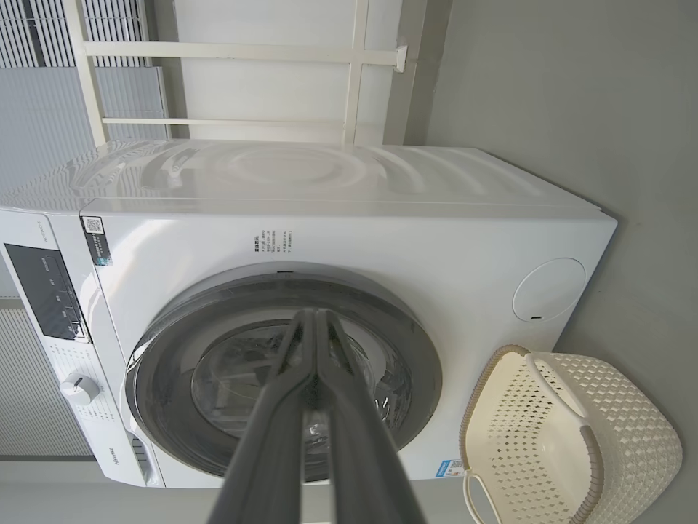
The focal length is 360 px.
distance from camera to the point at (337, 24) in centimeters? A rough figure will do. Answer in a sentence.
The distance between the camera and the point at (337, 24) comes out to 103 centimetres.

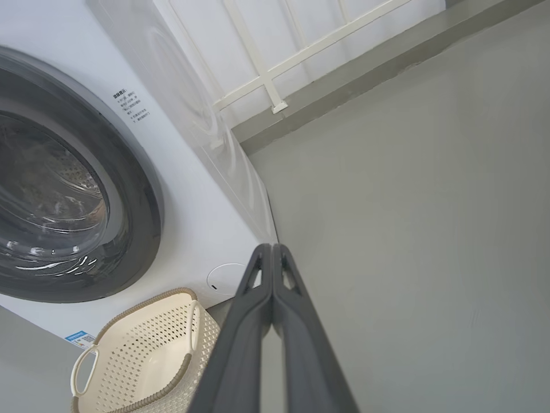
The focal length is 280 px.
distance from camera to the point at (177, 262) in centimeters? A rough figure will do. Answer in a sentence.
The distance between the camera and the point at (177, 262) comes out to 56 centimetres.

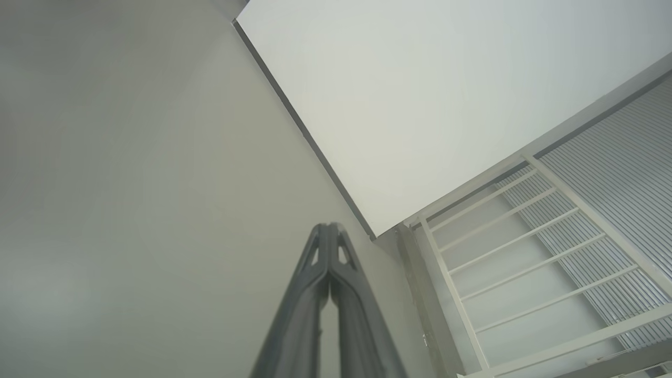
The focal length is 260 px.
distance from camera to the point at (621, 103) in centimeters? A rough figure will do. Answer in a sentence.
The distance between the camera and the point at (621, 103) comes out to 117 centimetres.

